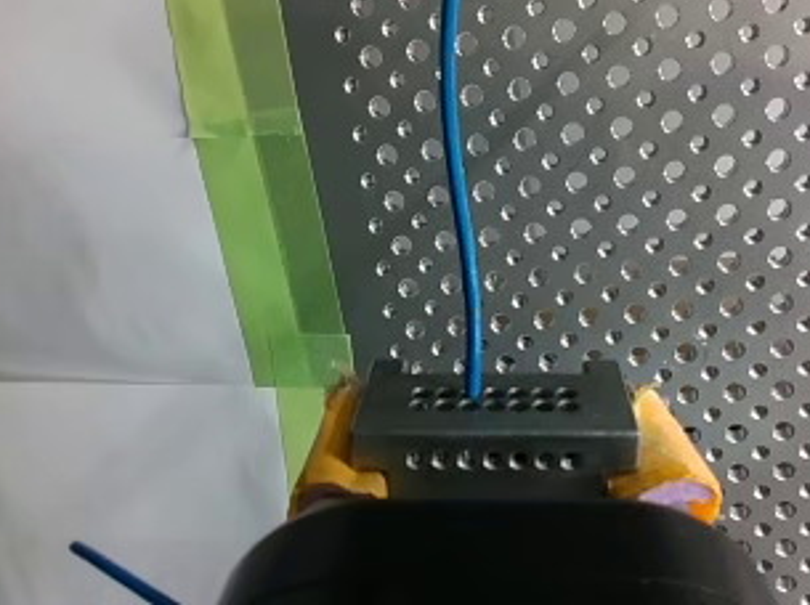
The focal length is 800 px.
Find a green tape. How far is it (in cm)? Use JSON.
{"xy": [227, 14], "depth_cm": 33.4}
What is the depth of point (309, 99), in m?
0.340
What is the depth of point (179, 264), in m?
0.374
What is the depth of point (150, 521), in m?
0.433
